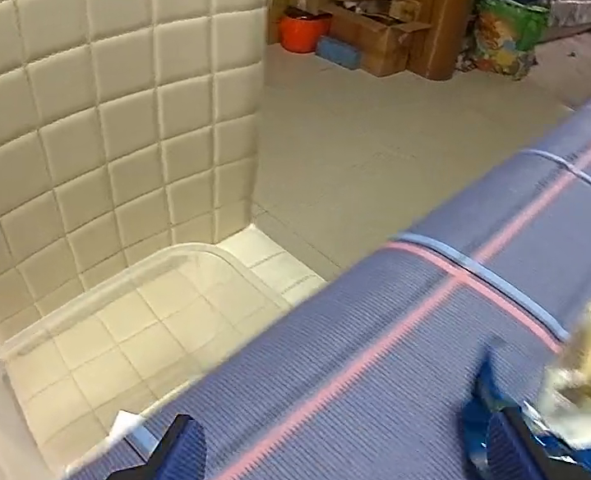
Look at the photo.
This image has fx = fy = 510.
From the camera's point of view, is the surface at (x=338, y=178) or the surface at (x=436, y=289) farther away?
surface at (x=338, y=178)
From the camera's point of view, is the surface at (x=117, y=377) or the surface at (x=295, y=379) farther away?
surface at (x=117, y=377)
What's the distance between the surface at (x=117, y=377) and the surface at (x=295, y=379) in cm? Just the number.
39
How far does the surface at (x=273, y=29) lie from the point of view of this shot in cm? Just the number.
227
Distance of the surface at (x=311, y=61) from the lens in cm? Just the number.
221
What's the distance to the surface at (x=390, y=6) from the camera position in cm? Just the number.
203
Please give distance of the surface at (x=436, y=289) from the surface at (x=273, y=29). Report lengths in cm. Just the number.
229
